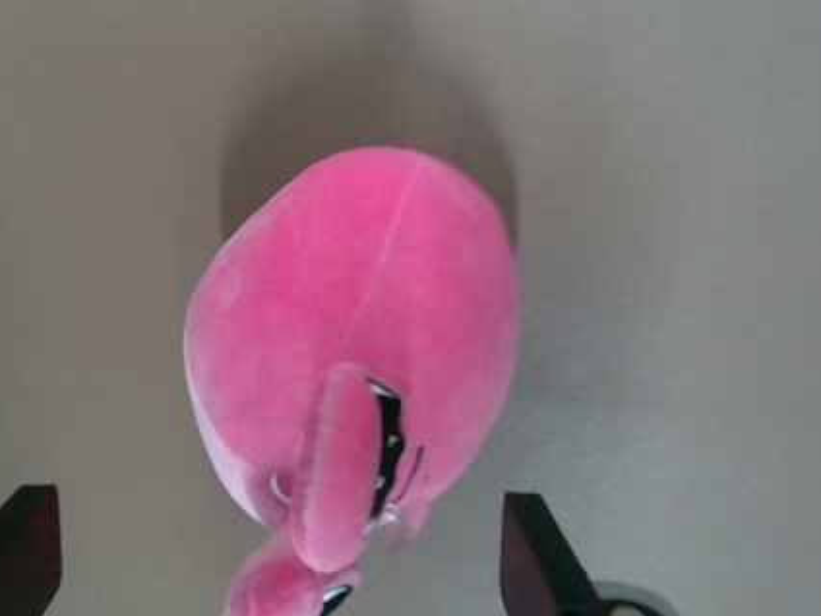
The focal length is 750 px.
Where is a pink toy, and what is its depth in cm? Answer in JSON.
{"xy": [351, 322], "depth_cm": 26.9}
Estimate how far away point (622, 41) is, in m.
0.320
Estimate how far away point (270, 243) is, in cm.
30.4
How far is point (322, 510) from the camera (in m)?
0.223
